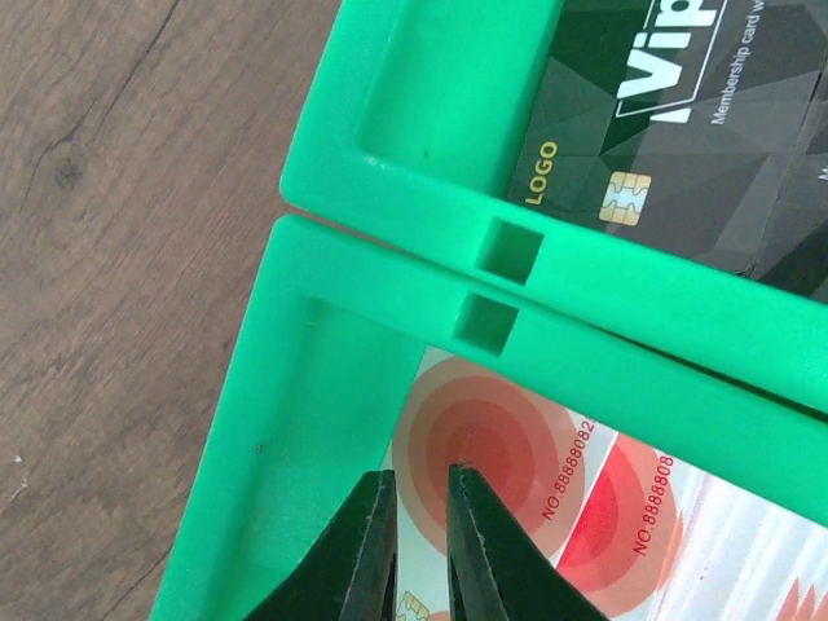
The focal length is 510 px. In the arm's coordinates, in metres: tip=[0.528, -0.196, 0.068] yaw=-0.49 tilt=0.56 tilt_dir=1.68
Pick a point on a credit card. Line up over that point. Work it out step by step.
Credit card: at (674, 102)
Spot straight below the gripper: (471, 452)
Gap right in the picture ~ 0.048 m
Gap up in the picture ~ 0.081 m
Picture right, in the arm's axes = (cos(yaw), sin(yaw)) = (cos(-0.49), sin(-0.49)) = (0.882, -0.471)
Picture up, in the arm's axes = (-sin(yaw), cos(yaw)) = (0.471, 0.882)
Move = gap right * picture right + gap up * picture up = 0.048 * (0.882, -0.471) + 0.081 * (0.471, 0.882) = (0.080, 0.049) m
Goal = tip + move = (0.528, -0.196) + (0.080, 0.049) = (0.608, -0.147) m
Length of the move = sqrt(0.080**2 + 0.049**2) = 0.094 m
Lined up before moving (within 0.02 m)? 0.094 >= 0.02, so no
